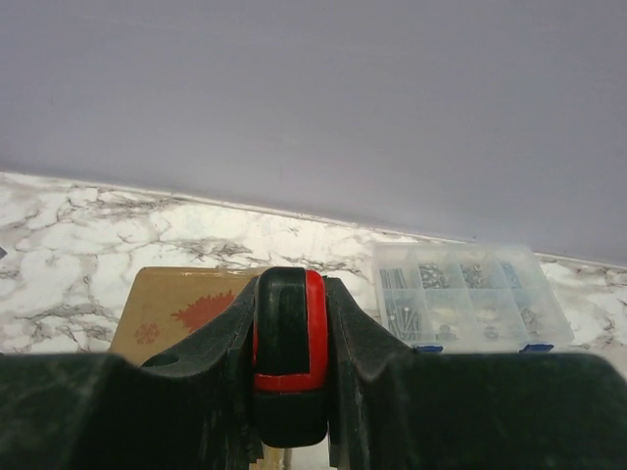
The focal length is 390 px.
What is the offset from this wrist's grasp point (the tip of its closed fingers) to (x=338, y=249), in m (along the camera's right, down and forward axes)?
(0.035, -0.004, 0.371)

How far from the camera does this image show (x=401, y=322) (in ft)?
1.333

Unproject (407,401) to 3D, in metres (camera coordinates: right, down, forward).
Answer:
(0.008, 0.014, 0.033)

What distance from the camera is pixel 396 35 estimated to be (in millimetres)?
361

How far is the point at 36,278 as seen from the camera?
46.4 centimetres

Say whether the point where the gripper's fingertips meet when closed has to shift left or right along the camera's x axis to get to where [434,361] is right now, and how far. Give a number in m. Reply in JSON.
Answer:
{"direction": "right", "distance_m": 0.016}

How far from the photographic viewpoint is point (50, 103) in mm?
491

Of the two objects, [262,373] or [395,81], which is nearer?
[262,373]

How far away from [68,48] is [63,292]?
0.923 ft

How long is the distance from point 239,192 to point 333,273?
18.6cm

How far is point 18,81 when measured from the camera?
1.556 ft

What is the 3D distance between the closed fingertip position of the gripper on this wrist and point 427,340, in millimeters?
286

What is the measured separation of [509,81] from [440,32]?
87 millimetres

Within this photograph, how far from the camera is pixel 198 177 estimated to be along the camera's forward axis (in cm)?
54.9

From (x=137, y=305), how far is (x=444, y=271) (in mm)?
329

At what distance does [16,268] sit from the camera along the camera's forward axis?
47.2 cm

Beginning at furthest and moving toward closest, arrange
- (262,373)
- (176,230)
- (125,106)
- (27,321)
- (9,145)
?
1. (9,145)
2. (176,230)
3. (125,106)
4. (27,321)
5. (262,373)

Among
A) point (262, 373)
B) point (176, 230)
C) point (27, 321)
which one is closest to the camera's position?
point (262, 373)

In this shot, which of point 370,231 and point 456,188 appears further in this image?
point 370,231

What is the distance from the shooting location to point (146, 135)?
19.95 inches

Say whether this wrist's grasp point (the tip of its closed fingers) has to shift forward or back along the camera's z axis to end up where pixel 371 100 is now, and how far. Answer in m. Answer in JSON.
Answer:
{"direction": "forward", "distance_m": 0.266}

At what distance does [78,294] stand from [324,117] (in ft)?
1.177

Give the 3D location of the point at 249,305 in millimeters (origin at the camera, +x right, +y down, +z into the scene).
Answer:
(-19, 20, 110)

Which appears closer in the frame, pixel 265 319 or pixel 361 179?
pixel 265 319

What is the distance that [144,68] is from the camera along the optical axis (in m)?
0.432

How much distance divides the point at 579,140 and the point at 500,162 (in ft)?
0.261

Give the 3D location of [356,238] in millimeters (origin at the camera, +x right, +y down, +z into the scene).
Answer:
(55, 1, 534)
